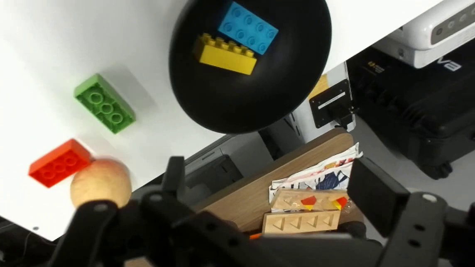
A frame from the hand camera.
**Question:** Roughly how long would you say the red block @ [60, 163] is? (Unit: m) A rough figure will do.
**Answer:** 0.07

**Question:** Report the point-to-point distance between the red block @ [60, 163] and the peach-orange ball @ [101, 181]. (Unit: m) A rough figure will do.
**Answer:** 0.06

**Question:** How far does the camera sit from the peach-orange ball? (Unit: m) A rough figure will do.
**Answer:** 0.36

